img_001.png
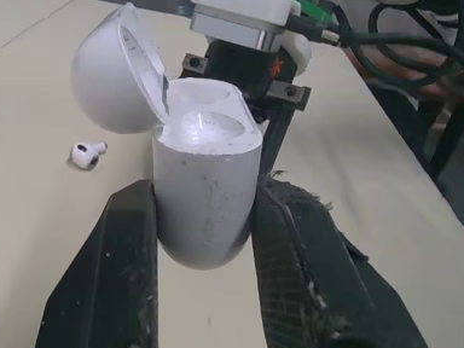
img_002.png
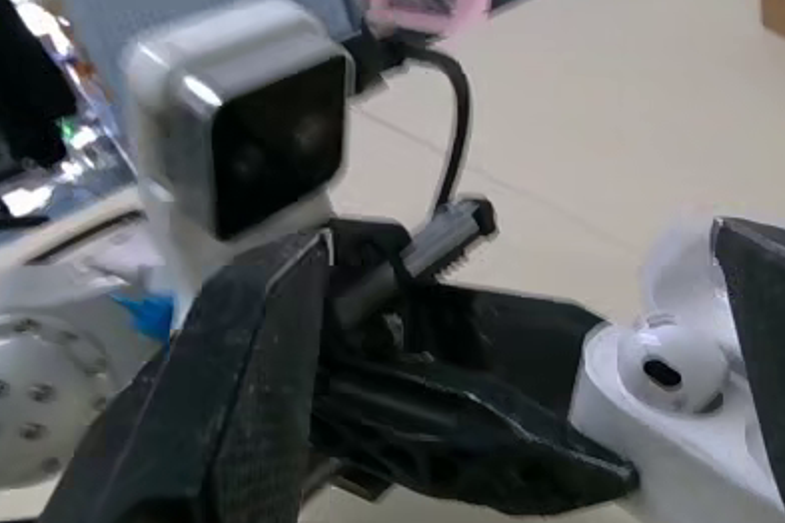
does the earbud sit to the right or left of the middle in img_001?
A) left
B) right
A
